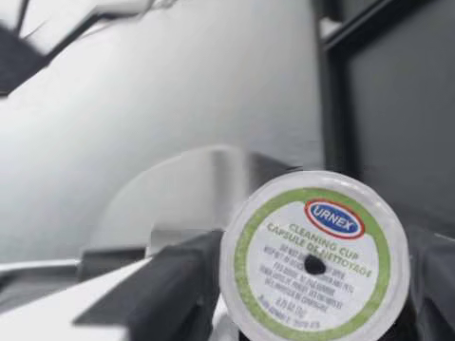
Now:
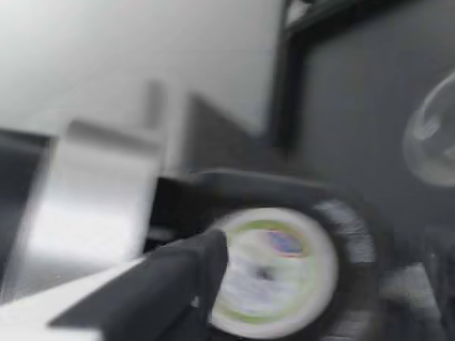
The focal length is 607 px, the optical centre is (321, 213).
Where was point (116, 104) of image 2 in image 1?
[188, 180]
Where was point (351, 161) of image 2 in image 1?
[419, 163]
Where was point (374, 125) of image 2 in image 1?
[435, 123]
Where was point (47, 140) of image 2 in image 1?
[138, 255]
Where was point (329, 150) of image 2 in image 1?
[395, 155]
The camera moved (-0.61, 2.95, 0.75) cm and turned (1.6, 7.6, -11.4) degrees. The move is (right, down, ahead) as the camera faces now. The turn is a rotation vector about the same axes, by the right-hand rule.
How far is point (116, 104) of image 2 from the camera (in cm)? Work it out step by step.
Same point in image 1: (188, 180)
Lens distortion: small
With the camera's turn undone = (188, 180) rotated by (-1.6, -7.6, 11.4) degrees = (109, 161)
Disparity in y = 161 − 104 = 57 px
Pixels from centre = 161 − 213 = -52 px
Depth = (focal length × move down − pixels from centre × move ahead) ÷ disparity = (607 × 2.95 − (-52) × 0.75) ÷ 57 = (1790.65 − (-39)) ÷ 57 = 1829.65 ÷ 57 = 32.1 cm
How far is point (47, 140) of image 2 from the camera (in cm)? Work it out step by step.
Same point in image 1: (138, 255)
Lens distortion: small
With the camera's turn undone = (138, 255) rotated by (-1.6, -7.6, 11.4) degrees = (39, 227)
Disparity in y = 227 − 140 = 87 px
Pixels from centre = 227 − 213 = 14 px
Depth = (focal length × move down − pixels from centre × move ahead) ÷ disparity = (607 × 2.95 − 14 × 0.75) ÷ 87 = (1790.65 − 10.5) ÷ 87 = 1780.15 ÷ 87 = 20.5 cm
